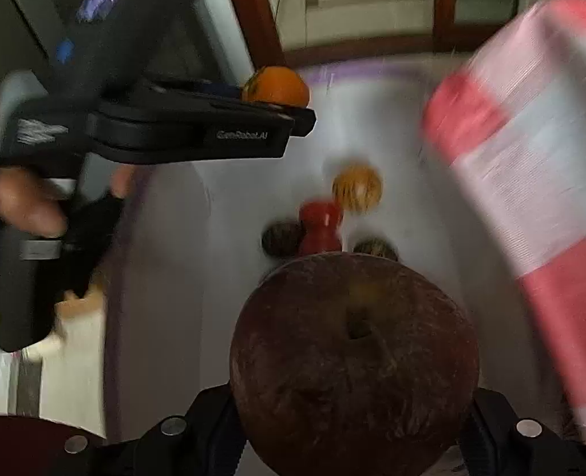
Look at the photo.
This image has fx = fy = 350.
How far does the camera sit from point 121,405? Use centimeters. Just the number.
19.2

Need depth of point 213,371 from the camera. Use centimeters. Just the number.
29.1

Give the depth of point 260,21 relative to the camera. Use centimeters. Just the number.
121.3

Identify whichever of point 367,277 and point 492,152 lies farther from the camera.
point 492,152

